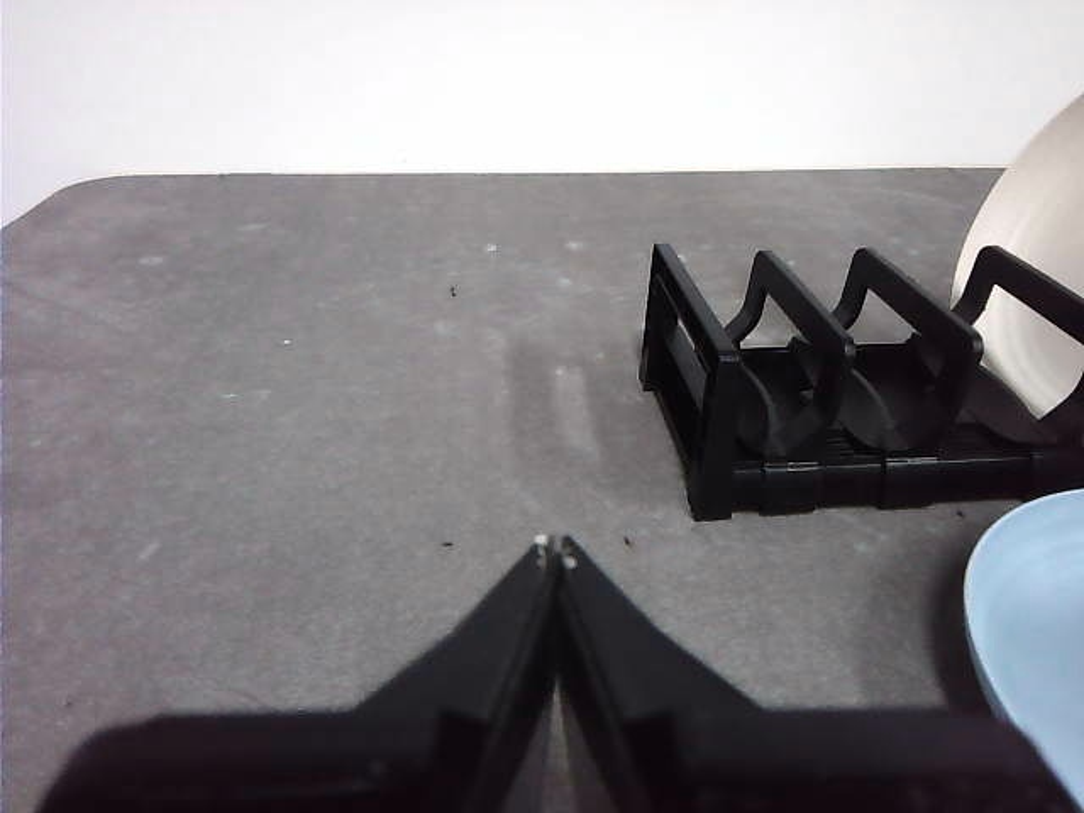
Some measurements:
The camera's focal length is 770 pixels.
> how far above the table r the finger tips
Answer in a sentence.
The tips are 118 mm up.
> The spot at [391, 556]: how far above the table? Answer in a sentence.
It's 0 mm up.
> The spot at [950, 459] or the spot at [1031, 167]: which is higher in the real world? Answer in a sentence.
It's the spot at [1031, 167].
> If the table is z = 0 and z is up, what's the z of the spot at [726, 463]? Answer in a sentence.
Its height is 27 mm.
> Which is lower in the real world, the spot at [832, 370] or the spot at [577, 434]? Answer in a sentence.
It's the spot at [577, 434].
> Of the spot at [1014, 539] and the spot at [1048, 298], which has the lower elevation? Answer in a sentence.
It's the spot at [1014, 539].
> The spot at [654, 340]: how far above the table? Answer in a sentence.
It's 26 mm up.
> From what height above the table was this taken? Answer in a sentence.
The camera is at 212 mm.
